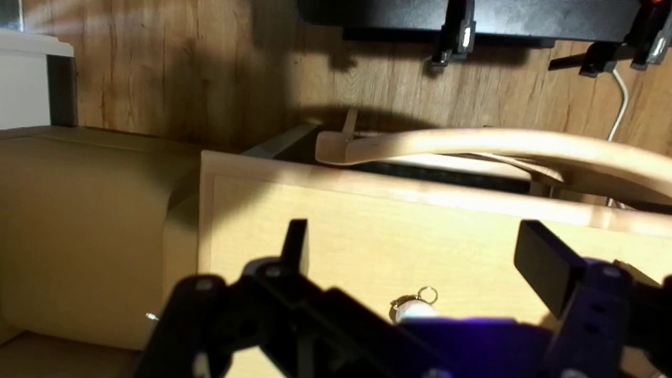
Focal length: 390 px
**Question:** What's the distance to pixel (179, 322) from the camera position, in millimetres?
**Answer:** That's 93 millimetres.

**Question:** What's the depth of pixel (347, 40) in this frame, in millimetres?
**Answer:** The camera is 1265 millimetres from pixel (347, 40).

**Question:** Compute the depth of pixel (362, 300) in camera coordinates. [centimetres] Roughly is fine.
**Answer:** 56 centimetres or so.

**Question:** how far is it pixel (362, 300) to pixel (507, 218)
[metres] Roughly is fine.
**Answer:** Looks like 0.23 metres.

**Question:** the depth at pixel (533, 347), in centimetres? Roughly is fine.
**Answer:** Approximately 9 centimetres.

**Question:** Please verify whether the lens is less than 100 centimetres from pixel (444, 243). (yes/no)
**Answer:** yes

